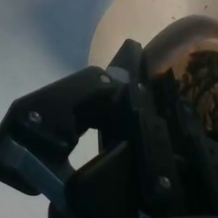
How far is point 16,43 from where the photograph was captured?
0.376 metres

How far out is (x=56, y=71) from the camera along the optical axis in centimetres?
39.4

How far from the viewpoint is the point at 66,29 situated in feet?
1.241

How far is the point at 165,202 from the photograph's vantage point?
0.147 m

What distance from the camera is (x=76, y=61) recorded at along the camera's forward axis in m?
0.392

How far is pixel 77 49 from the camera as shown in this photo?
38.8cm

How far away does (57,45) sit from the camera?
38.3cm

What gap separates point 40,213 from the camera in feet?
1.515
